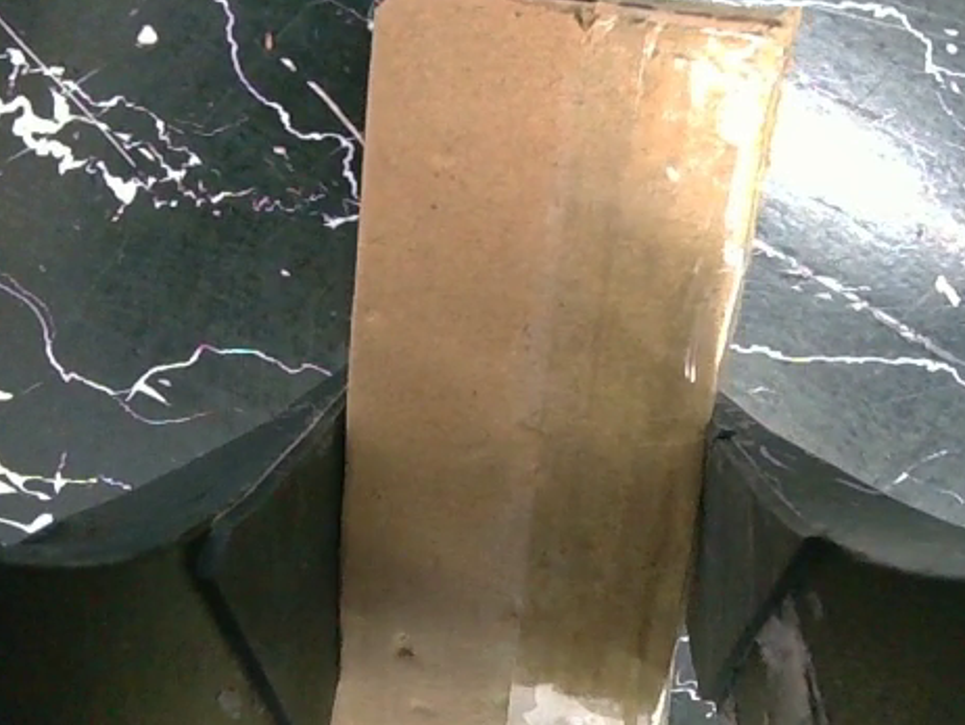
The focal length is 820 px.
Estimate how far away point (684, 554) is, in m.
0.114
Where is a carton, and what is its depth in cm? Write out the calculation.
Location: (569, 138)
Edges: (352, 367), (710, 409)
Size in pixels = √((710 − 352)² + (409 − 367)²) = 360 px
Actual size ≈ 4.9 cm
Depth = focal length × actual size ÷ size in pixels = 820 × 4.9 ÷ 360 = 11.2 cm
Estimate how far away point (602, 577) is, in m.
0.115
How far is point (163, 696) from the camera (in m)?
0.064
